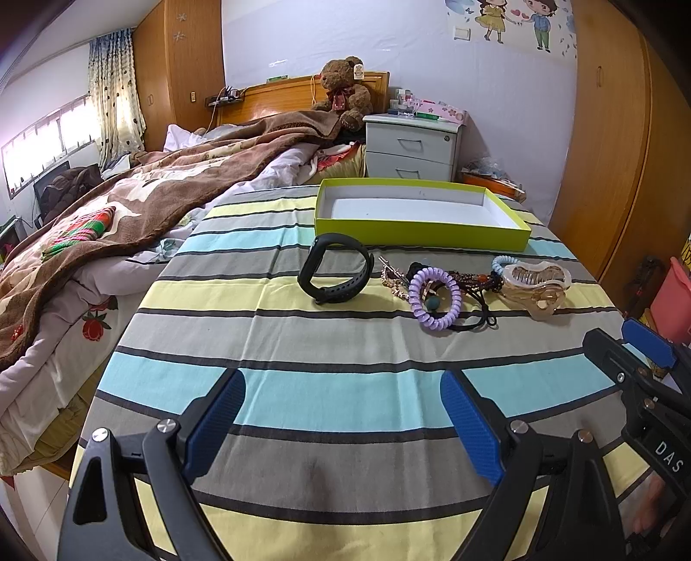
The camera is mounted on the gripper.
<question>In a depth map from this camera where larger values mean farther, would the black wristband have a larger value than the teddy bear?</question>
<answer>no</answer>
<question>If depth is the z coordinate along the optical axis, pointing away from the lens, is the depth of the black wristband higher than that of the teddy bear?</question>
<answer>no</answer>
